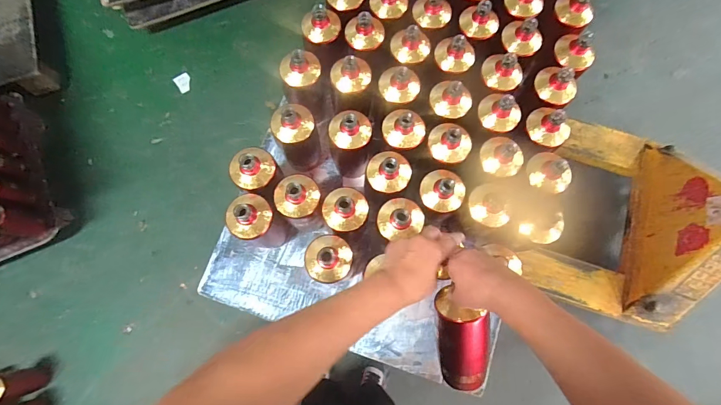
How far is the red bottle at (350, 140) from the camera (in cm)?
70.8
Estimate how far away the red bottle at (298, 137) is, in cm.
69.0
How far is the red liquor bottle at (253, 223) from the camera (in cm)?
64.5
